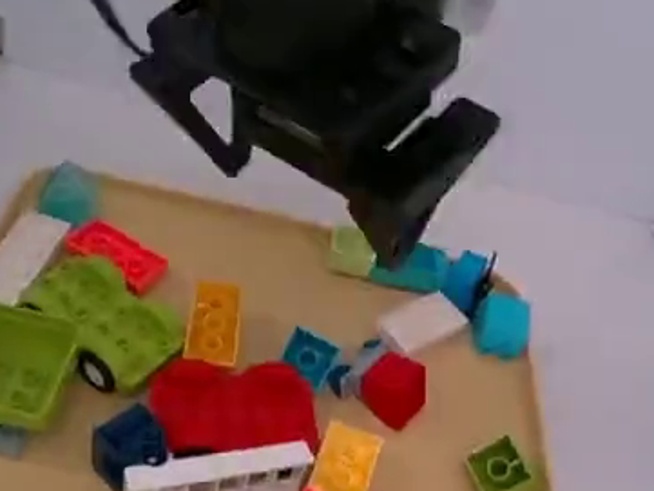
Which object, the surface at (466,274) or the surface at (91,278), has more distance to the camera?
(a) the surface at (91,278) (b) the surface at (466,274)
(b)
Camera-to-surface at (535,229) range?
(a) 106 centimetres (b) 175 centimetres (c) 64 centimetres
(c)
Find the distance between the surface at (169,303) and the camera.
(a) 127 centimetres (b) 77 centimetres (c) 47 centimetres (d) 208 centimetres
(c)
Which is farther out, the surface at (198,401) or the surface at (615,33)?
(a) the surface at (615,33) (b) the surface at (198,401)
(a)
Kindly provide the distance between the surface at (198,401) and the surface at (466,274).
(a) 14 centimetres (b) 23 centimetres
(b)
